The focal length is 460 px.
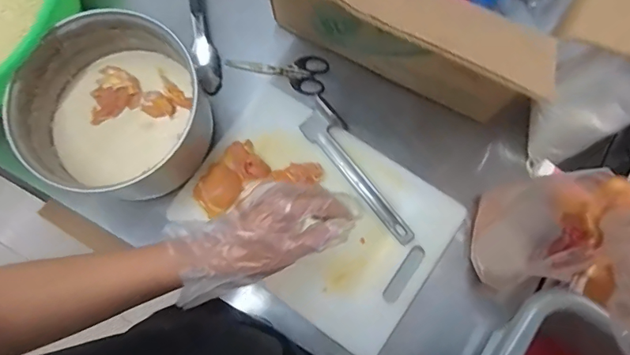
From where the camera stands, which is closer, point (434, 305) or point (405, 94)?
point (434, 305)

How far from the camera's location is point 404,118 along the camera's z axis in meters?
0.727

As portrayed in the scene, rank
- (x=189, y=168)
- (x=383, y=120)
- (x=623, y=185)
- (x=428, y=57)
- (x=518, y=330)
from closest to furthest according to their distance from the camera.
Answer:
(x=623, y=185) < (x=518, y=330) < (x=428, y=57) < (x=189, y=168) < (x=383, y=120)

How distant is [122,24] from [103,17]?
24 millimetres

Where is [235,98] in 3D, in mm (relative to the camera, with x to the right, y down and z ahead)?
(-119, -118, 695)

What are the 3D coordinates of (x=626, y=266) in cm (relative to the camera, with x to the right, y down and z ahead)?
(22.8, 6.5, 32.8)

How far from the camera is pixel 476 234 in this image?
2.001ft

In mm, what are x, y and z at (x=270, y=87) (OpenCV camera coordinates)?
(-66, -134, 692)

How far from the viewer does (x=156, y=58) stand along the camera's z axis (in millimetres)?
680

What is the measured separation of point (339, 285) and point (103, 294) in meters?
0.299

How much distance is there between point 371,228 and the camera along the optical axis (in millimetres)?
631

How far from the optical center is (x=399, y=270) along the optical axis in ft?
2.023

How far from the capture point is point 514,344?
440mm

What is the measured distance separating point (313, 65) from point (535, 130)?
33.1 cm

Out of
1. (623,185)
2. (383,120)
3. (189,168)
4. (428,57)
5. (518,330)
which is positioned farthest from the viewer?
(383,120)

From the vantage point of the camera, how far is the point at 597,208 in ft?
1.303

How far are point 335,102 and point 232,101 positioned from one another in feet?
0.525

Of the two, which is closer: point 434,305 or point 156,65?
point 434,305

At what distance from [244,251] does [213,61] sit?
39.2cm

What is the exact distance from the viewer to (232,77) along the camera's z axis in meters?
0.711

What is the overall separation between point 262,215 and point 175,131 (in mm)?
295

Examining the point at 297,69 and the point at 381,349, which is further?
the point at 297,69

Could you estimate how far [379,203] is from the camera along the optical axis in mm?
634
